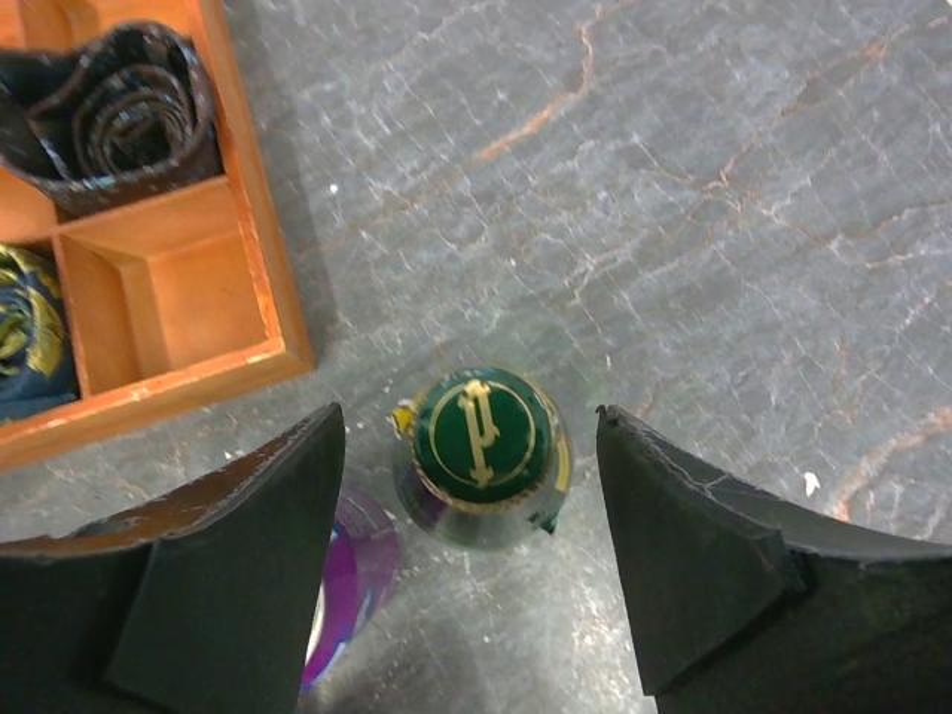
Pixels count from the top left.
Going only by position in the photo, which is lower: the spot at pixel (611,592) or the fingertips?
The spot at pixel (611,592)
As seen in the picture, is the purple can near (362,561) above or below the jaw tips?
Below
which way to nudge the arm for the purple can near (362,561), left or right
Left
